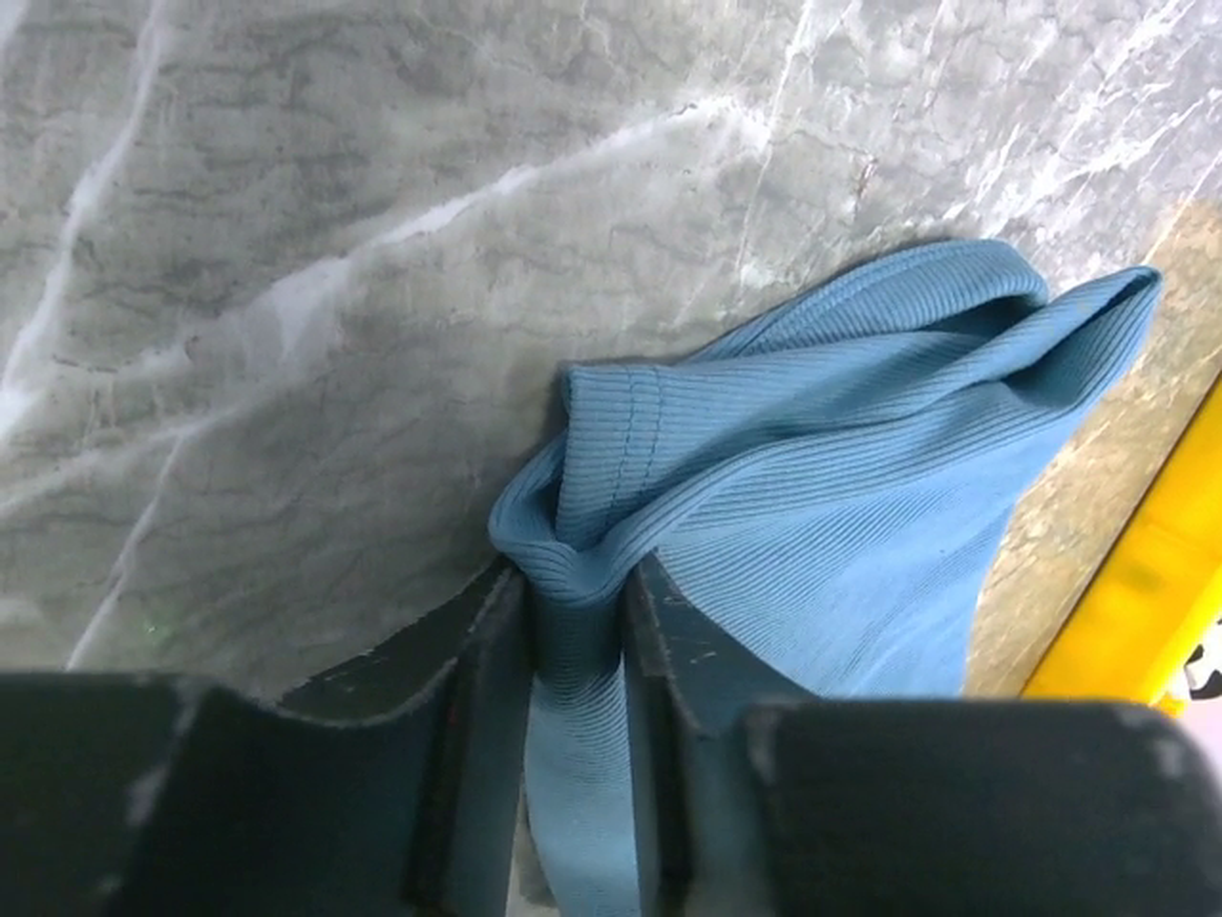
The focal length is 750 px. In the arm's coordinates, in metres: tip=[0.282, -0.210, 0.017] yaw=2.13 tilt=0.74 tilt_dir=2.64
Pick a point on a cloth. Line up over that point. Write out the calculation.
Cloth: at (821, 472)
Where the gripper would land: (578, 552)
Error right in the image ≈ 0.066 m
Error up in the image ≈ -0.001 m
Image right, in the arm's axes = (cos(yaw), sin(yaw)) = (cos(2.13), sin(2.13)) = (-0.531, 0.848)
Image up, in the arm's axes = (-sin(yaw), cos(yaw)) = (-0.848, -0.531)
Move = error right · image right + error up · image up = 0.066 · (-0.531, 0.848) + (-0.001) · (-0.848, -0.531) = (-0.034, 0.056) m
New position = tip + move = (0.282, -0.210) + (-0.034, 0.056) = (0.248, -0.154) m
Distance to move = √((-0.034)² + 0.056²) = 0.066 m
Lined up before moving (within 0.02 m)? 0.066 ≥ 0.02, so no
